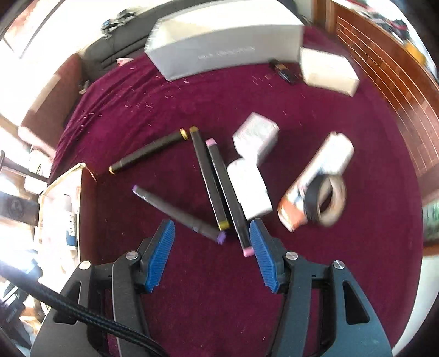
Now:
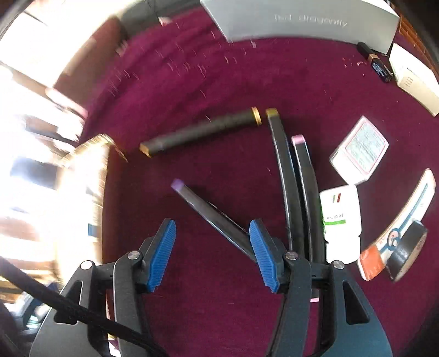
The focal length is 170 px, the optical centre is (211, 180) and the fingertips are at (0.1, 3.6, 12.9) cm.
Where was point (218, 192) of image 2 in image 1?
[162, 189]
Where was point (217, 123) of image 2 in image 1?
[159, 143]
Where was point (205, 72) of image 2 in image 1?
[151, 107]
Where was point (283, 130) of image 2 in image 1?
[201, 139]
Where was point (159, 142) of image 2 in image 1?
[120, 162]
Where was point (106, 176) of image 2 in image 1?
[83, 191]
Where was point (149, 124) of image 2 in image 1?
[112, 150]
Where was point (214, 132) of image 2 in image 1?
[157, 149]
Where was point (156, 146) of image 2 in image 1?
[119, 166]
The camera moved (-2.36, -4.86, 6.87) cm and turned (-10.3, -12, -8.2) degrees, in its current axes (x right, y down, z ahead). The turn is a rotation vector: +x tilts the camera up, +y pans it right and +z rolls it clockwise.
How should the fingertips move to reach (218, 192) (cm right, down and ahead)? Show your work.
Match in image 1: (162, 189)
Lens distortion: small
Corrected for the turn = (162, 189) rotated by (10.3, 12, 8.2) degrees = (200, 154)
Shift in y = 154 - 192 = -38 px
Pixels from centre = 154 - 180 = -26 px
Depth = (focal length * move down - pixels from centre * move ahead) / shift = (170 * (-4.86) - (-26) * 6.87) / (-38) = (-826.2 - (-178.62)) / (-38) = -647.58 / (-38) = 17.0 cm
Right of the camera = (x - centre x) * depth / focal length = (218 - 211) * 17.0 / 170 = 0.7 cm
Down from the camera = (y - centre y) * depth / focal length = (192 - 180) * 17.0 / 170 = 1.2 cm
Offset = (right, down, depth) - fingertips = (0.7, 1.2, 17.0) - (0.1, 3.6, 12.9) = (0.6, -2.4, 4.1) cm
Between the fingers? no
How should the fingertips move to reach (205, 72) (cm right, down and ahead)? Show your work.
Match in image 1: (151, 107)
Lens distortion: too large to triangulate
Estimated depth: about 21.5 cm
Right of the camera: about -0.9 cm
Down from the camera: about -16.1 cm
Offset = (right, down, depth) - fingertips = (-0.9, -16.1, 21.5) - (0.1, 3.6, 12.9) = (-1.0, -19.7, 8.6) cm
Between the fingers? no
